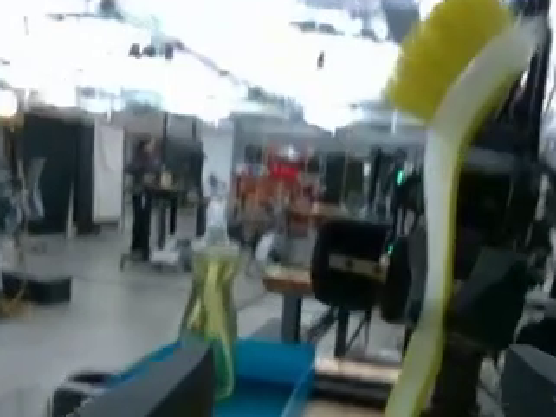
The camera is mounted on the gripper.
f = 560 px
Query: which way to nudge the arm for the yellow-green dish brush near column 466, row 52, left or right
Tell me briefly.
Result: Hmm, right.
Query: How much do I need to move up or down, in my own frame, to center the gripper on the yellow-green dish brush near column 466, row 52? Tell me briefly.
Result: Jog 0.064 m up.
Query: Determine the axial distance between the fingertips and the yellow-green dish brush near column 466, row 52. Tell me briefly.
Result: About 0.172 m, forward only.
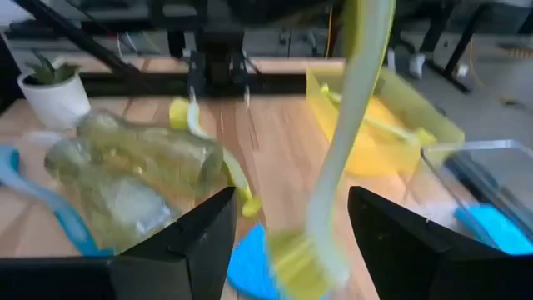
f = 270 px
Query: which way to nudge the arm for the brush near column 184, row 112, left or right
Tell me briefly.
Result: Hmm, left.
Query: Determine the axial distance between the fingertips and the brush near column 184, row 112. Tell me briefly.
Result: About 0.350 m, forward only.
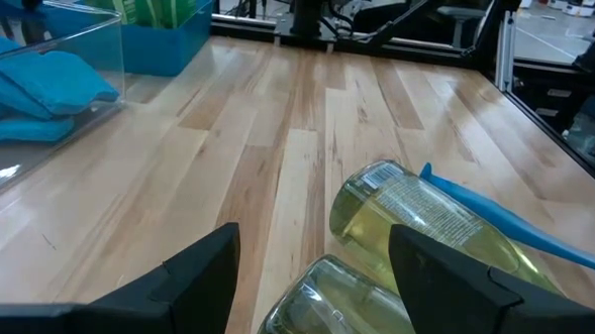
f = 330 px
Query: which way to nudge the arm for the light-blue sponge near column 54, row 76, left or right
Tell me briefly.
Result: Hmm, left.
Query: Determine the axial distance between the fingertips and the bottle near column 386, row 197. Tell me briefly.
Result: About 0.102 m, forward only.
